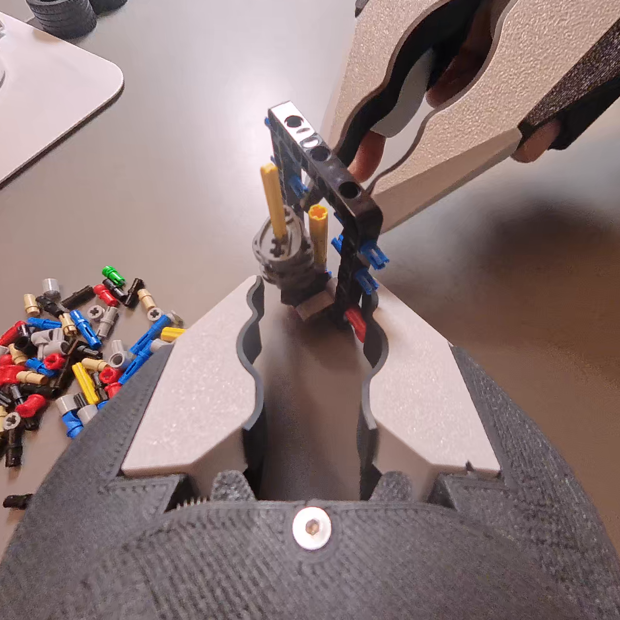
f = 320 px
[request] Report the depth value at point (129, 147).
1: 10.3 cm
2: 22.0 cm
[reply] 2
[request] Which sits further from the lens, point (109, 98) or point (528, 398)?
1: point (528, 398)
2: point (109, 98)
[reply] 2
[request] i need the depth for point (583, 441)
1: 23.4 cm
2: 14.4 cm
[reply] 2
